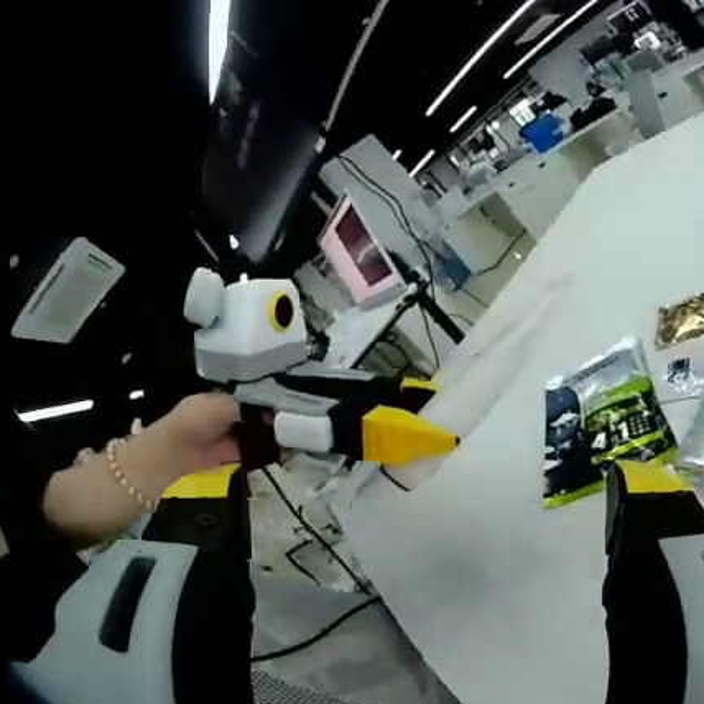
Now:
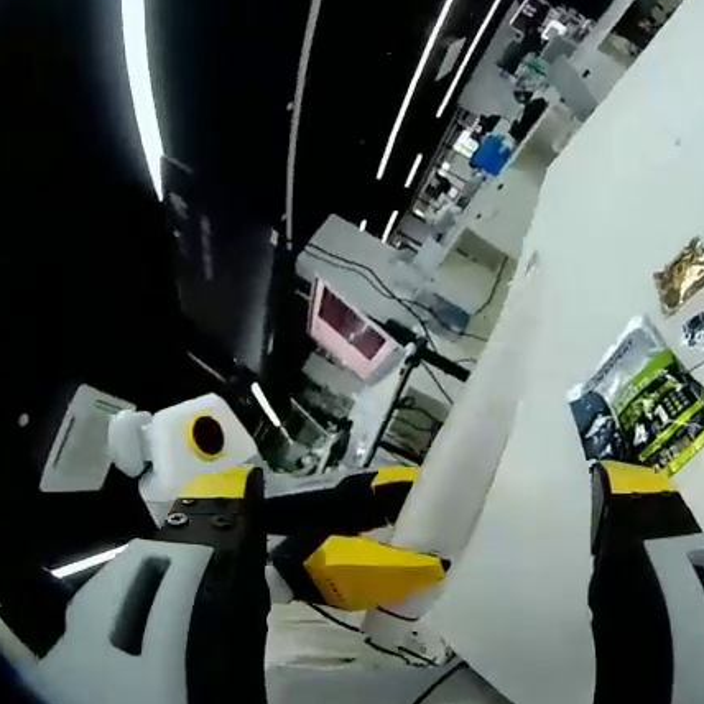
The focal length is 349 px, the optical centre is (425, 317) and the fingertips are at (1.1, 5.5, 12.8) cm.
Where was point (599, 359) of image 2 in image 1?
[585, 361]
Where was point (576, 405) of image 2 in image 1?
[551, 394]
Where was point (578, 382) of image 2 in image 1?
[559, 374]
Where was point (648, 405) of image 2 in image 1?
[614, 418]
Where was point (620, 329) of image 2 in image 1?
[613, 343]
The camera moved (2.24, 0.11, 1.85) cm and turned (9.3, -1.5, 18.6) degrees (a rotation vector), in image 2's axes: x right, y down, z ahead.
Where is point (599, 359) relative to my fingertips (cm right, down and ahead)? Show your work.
Same point in image 1: (585, 361)
Lens distortion: too large to triangulate
Depth: about 32.0 cm
Right of the camera: about 17.6 cm
Down from the camera: about 4.3 cm
From the fingertips = (right, down, depth) - fingertips = (17.6, 4.3, 32.0) - (1.1, 5.5, 12.8) = (16.5, -1.2, 19.2) cm
Between the fingers? no
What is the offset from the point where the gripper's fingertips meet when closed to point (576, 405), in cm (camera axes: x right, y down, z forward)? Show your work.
Same point in image 1: (551, 394)
Lens distortion: too large to triangulate
Depth: about 31.5 cm
Right of the camera: about 14.9 cm
Down from the camera: about 8.7 cm
From the fingertips = (right, down, depth) - fingertips = (14.9, 8.7, 31.5) - (1.1, 5.5, 12.8) = (13.8, 3.2, 18.7) cm
Between the fingers? no
